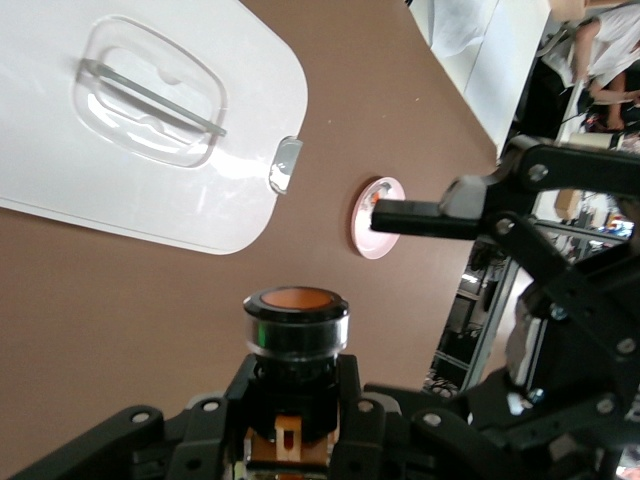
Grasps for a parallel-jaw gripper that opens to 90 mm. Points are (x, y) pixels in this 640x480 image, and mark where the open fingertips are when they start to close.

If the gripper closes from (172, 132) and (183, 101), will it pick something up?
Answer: Yes

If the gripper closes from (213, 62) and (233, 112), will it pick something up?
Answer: No

